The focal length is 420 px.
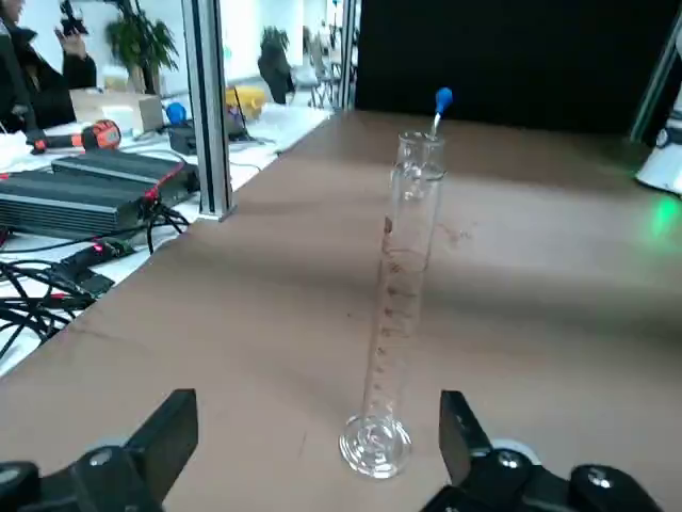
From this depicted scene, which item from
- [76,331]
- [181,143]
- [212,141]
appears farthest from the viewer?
[181,143]

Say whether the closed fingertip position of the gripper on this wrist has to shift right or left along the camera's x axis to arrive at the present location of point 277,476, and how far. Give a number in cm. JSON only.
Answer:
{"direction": "left", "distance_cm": 4.2}

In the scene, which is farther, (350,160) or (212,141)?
(350,160)

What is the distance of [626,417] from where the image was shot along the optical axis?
0.389 meters

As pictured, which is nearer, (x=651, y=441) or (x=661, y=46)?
(x=651, y=441)

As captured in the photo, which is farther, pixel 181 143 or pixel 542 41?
pixel 542 41

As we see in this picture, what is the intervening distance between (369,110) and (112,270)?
4.571 ft

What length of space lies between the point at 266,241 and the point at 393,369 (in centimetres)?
39.6

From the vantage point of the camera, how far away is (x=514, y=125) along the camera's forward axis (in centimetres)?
165.4

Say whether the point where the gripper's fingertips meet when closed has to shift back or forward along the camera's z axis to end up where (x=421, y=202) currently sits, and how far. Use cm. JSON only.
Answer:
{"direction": "forward", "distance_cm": 8.2}

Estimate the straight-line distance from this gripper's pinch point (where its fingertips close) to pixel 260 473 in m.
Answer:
0.206

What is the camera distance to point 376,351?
30.5 cm

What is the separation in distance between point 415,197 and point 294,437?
0.758 ft

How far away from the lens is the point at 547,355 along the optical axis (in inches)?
18.11

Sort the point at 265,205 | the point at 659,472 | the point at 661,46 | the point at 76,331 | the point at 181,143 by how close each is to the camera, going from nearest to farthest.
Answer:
the point at 659,472, the point at 76,331, the point at 265,205, the point at 181,143, the point at 661,46

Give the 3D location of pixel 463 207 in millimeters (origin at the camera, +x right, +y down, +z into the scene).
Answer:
(244, -111, 841)

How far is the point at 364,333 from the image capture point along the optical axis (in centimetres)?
47.5

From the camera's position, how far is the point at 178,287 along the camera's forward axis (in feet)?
1.735

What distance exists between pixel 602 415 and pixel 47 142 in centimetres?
119.4

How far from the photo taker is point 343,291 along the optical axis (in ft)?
1.787

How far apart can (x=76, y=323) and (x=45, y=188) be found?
1.030ft

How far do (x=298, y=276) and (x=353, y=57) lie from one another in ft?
4.467

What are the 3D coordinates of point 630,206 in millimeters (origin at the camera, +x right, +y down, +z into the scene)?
(641, -124, 913)

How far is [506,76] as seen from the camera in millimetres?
1576

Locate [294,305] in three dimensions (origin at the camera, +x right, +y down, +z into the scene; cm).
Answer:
(-6.0, 5.4, 51.1)

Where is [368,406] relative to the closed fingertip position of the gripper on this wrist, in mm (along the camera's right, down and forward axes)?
(29, 70, 189)

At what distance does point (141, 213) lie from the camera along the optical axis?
25.33 inches
